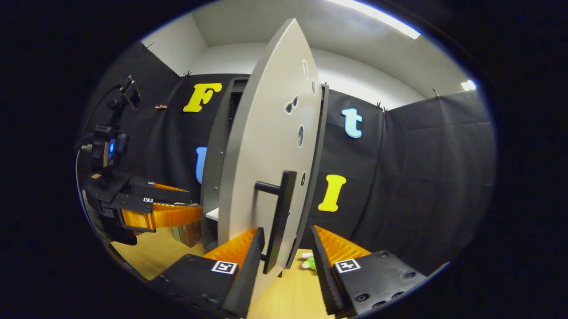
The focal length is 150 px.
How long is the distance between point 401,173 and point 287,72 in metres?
0.92

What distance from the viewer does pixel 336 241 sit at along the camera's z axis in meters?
0.10

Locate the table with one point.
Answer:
(293, 297)

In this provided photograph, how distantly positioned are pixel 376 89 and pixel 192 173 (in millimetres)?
1667

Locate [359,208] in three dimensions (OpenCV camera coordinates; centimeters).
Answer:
(54.4, 37.3, 89.0)

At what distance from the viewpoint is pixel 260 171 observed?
0.511 ft

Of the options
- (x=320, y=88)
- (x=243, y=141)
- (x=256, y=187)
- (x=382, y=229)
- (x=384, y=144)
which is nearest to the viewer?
(x=243, y=141)

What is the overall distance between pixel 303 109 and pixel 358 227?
1059mm

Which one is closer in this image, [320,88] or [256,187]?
[256,187]

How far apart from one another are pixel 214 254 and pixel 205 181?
37.7 centimetres

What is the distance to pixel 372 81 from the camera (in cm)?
96.8

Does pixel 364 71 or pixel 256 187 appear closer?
pixel 256 187

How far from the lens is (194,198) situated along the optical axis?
0.71 m

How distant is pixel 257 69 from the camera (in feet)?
0.41

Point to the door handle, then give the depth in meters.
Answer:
[280,216], 0.143 meters

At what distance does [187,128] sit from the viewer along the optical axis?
0.72 metres

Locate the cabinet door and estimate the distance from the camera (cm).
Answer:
(266,146), 15.9 cm

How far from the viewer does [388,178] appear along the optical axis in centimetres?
77.8

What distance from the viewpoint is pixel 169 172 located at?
0.70m

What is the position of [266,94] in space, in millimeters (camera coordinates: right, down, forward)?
(-20, -87, 140)
